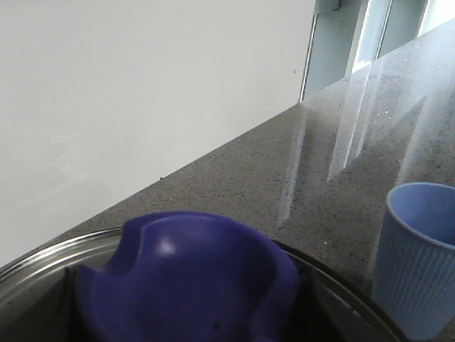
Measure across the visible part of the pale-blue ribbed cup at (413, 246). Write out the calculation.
True span ≈ 12.8 cm
Endpoints: (413, 182), (413, 339)
Apparent span = 339 − 182 = 157 px
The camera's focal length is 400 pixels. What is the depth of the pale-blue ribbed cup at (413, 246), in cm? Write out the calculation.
Distance = focal length × true span ÷ apparent span = 400 × 12.8 ÷ 157 = 32.6 cm
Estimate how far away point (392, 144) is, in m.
0.628
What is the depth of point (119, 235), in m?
0.194
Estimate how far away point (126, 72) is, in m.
0.407
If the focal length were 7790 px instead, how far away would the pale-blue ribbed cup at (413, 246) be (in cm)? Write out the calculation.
Distance = focal length × true span ÷ apparent span = 7790 × 12.8 ÷ 157 = 635.1 cm
